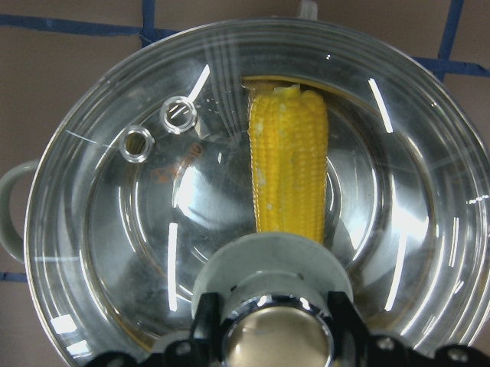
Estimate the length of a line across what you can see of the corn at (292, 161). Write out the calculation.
Real size ≈ 4.8 cm
Endpoints: (251, 163), (326, 161)
Size in the image = √((326 - 251)² + (163 - 161)²) = 75 px
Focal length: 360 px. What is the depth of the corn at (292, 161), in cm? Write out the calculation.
Depth = focal length · real size / size in the image = 360 · 4.8 / 75 = 23.0 cm
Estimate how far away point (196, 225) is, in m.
0.282
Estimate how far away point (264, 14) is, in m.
0.282
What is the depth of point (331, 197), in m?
0.284
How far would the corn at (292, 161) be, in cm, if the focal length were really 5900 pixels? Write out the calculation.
Depth = focal length · real size / size in the image = 5900 · 4.8 / 75 = 377.6 cm
